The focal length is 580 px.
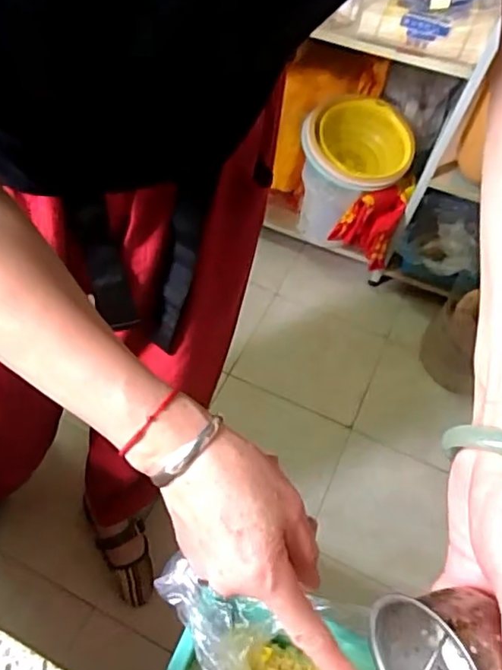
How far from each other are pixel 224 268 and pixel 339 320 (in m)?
1.005

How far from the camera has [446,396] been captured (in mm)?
1421

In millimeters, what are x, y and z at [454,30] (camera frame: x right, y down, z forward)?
(355, -549, 1186)

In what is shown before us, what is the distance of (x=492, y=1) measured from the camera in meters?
1.160

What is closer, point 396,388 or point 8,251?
point 8,251

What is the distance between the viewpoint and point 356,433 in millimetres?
1267

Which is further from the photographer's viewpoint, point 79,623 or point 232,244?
point 79,623

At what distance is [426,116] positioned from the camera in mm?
1508

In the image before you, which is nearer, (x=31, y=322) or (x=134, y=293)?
(x=31, y=322)

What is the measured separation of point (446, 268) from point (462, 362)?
22.4cm

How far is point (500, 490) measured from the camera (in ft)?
0.952

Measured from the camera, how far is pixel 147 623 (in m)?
1.012

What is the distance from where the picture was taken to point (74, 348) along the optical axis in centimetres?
29.5

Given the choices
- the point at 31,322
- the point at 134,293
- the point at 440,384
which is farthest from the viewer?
the point at 440,384

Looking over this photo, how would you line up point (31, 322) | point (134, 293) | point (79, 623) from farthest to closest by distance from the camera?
point (79, 623)
point (134, 293)
point (31, 322)

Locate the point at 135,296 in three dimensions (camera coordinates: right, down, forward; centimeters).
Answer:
(-11.3, -3.4, 54.5)

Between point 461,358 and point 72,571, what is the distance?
0.943 metres

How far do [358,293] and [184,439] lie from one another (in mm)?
1351

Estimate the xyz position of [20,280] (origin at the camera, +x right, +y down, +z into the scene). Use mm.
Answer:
(-122, -28, 289)

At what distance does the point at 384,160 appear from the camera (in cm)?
148.3

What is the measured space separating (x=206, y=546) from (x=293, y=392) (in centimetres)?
109.3

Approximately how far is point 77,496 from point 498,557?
976mm

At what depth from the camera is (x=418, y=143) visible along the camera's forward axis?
1.491m
